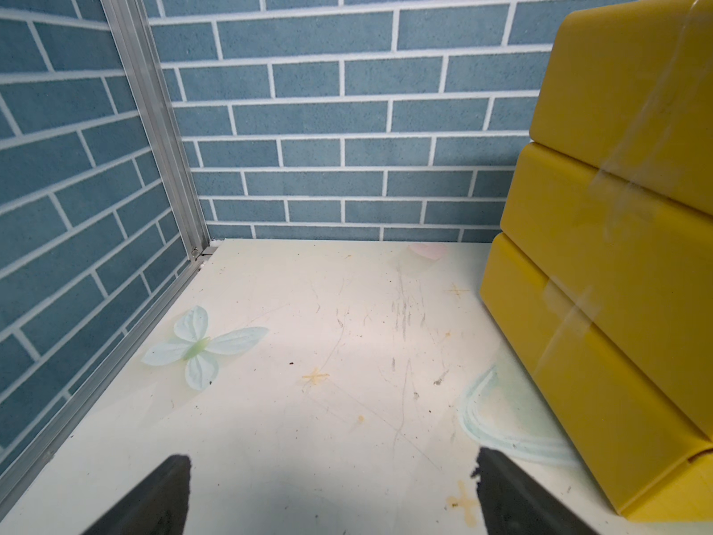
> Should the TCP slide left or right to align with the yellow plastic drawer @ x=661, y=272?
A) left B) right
B) right
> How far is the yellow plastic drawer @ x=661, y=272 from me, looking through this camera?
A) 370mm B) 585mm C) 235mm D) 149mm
D) 149mm
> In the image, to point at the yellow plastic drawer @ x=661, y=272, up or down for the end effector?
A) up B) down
A) up
